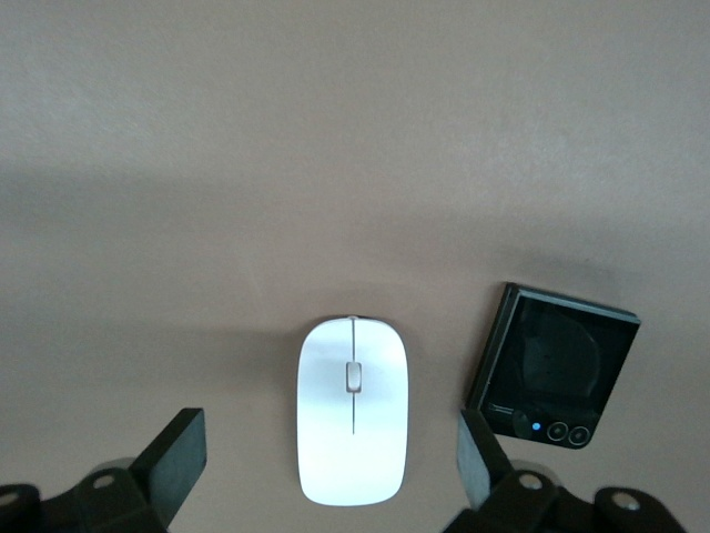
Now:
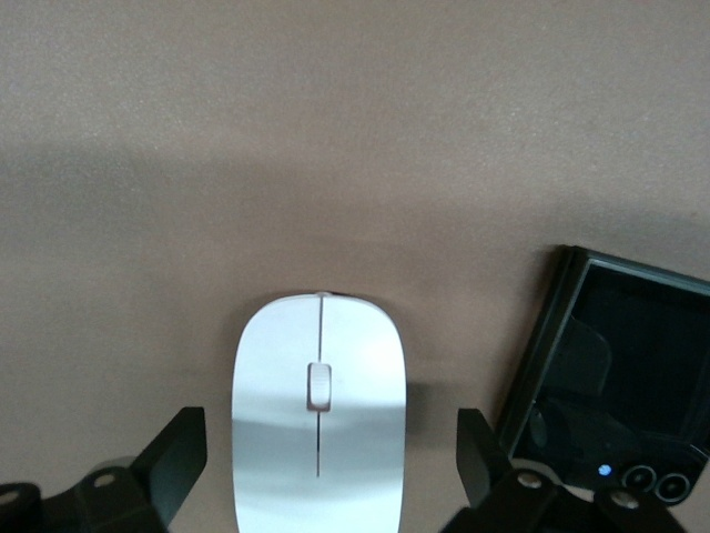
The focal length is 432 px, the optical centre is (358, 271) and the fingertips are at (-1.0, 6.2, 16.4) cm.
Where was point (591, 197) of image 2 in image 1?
[522, 251]
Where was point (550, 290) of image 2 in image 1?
[498, 312]
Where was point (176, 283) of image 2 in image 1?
[255, 312]
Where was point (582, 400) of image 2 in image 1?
[519, 380]
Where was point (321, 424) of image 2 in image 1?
[355, 400]
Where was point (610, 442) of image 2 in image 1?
[539, 407]
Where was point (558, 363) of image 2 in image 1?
[503, 358]
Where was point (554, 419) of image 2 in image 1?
[502, 393]
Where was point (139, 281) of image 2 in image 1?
[228, 310]
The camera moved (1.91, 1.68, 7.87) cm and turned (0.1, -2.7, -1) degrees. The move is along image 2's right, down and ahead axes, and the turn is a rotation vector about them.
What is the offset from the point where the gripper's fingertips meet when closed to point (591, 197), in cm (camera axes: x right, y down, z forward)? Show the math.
Match in image 1: (522, 251)
Lens distortion: small
Without the rotation = (522, 251) rotated by (-0.1, 2.7, 1) degrees = (546, 254)
Disparity in y = 254 − 197 = 57 px
Pixels from centre = 254 − 271 = -17 px
Depth = (focal length × move down − pixels from centre × move ahead) / disparity = (432 × 1.68 − (-17) × 7.87) / 57 = (725.76 − (-133.79)) / 57 = 859.55 / 57 = 15.1 cm
Right of the camera = (x − centre x) × depth / focal length = (591 − 358) × 15.1 / 432 = 8.1 cm
Down from the camera = (y − centre y) × depth / focal length = (197 − 271) × 15.1 / 432 = -2.6 cm
From the fingertips = (right, down, depth) − fingertips = (8.1, -2.6, 15.1) − (-1.0, 6.2, 16.4) = (9.1, -8.8, -1.3) cm
If I closed now, would that point be between the fingertips? no
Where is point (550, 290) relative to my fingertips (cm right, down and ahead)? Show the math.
Match in image 1: (498, 312)
Lens distortion: small
Without the rotation = (498, 312) rotated by (-0.1, 2.7, 1) degrees = (520, 316)
Disparity in x = 520 − 550 = -30 px
Pixels from centre = 520 − 358 = 162 px
Depth = (focal length × move right − pixels from centre × move ahead) / disparity = (432 × 1.91 − 162 × 7.87) / (-30) = (825.12 − 1274.94) / (-30) = -449.82 / (-30) = 15.0 cm
Right of the camera = (x − centre x) × depth / focal length = (550 − 358) × 15.0 / 432 = 6.7 cm
Down from the camera = (y − centre y) × depth / focal length = (290 − 271) × 15.0 / 432 = 0.7 cm
From the fingertips = (right, down, depth) − fingertips = (6.7, 0.7, 15.0) − (-1.0, 6.2, 16.4) = (7.7, -5.5, -1.4) cm
If I closed now, would that point be between the fingertips? no
